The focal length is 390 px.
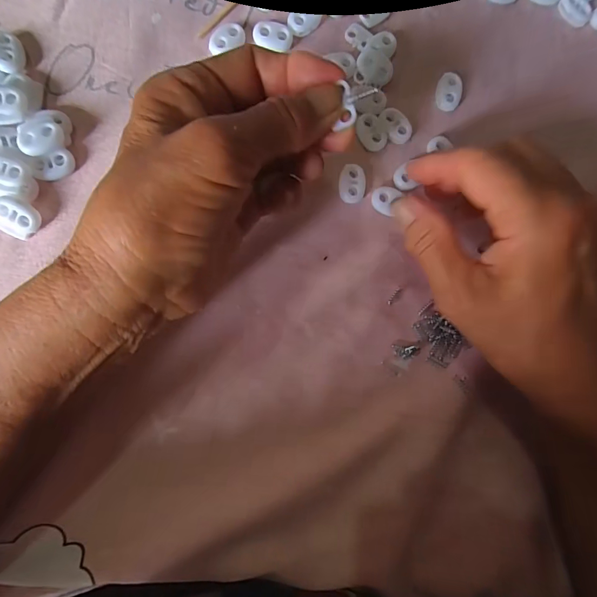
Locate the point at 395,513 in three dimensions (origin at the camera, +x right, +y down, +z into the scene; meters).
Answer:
(0.052, 0.115, 0.208)

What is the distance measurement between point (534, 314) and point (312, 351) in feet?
0.36

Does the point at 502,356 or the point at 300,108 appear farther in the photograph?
the point at 502,356

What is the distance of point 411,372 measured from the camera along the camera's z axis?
0.23m

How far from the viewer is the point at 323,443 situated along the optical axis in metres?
0.21

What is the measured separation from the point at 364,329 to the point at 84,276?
5.86 inches

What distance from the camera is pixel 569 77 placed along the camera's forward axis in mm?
252

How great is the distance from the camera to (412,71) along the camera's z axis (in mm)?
238

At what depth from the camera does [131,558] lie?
19.5 centimetres

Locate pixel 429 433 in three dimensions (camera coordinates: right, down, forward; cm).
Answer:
(7.3, 7.5, 21.5)

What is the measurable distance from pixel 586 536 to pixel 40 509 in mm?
285

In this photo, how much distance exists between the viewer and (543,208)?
0.16m

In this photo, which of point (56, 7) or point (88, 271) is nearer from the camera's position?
point (88, 271)

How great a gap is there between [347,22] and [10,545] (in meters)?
0.34

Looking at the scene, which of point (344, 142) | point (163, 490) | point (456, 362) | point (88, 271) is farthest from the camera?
point (456, 362)

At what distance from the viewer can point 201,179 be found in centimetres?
12.7

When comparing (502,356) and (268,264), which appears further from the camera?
(268,264)

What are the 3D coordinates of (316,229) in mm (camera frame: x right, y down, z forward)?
(11, -41, 227)

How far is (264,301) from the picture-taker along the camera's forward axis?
0.22m

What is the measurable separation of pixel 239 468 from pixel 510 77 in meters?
0.29

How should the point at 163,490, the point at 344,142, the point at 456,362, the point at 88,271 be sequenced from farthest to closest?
the point at 456,362
the point at 163,490
the point at 344,142
the point at 88,271

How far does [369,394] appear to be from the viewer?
22.3 centimetres

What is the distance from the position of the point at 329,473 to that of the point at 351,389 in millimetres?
47
